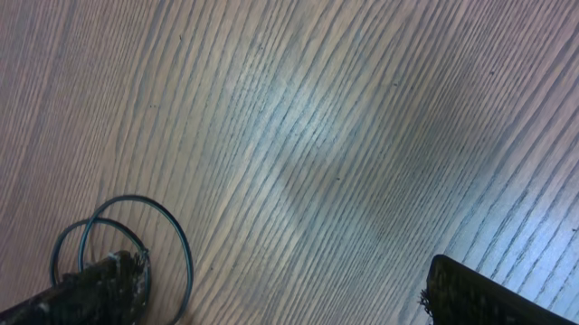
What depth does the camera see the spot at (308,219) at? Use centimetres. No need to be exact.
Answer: 23
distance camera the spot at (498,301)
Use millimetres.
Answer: 65
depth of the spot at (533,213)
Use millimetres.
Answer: 198
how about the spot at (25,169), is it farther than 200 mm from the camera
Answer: Yep
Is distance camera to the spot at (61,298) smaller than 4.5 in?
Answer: Yep
